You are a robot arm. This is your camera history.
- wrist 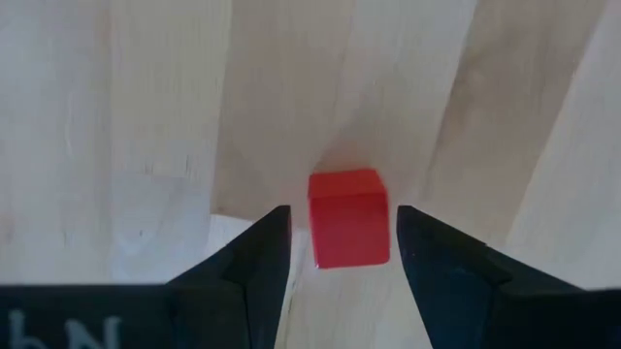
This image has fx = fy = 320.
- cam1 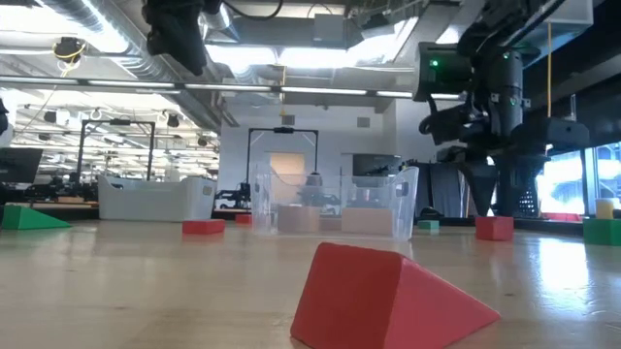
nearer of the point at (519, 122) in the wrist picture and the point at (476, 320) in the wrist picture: The point at (476, 320) in the wrist picture.
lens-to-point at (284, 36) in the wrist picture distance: 123 mm.
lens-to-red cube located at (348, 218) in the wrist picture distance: 118 mm.
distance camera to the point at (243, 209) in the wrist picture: 146 mm.
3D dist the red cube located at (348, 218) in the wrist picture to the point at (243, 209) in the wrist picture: 53 mm.
